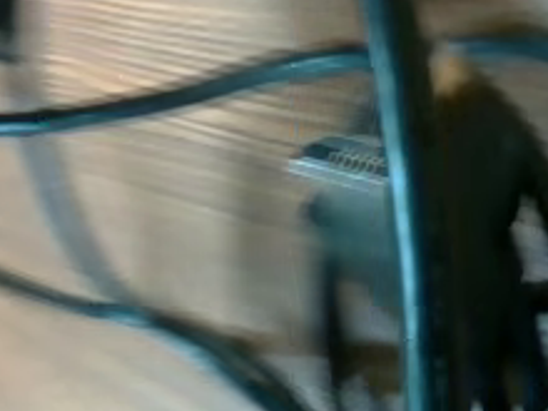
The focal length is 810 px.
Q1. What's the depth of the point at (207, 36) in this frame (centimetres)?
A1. 24.0 centimetres

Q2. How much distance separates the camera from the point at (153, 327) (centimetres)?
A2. 27.9 centimetres

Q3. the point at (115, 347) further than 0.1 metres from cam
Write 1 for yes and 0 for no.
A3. 1

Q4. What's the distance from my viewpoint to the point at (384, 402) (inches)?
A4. 7.4 inches

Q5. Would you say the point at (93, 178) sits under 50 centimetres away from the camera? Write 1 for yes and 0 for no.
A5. 1

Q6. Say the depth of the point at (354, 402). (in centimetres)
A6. 19.8 centimetres

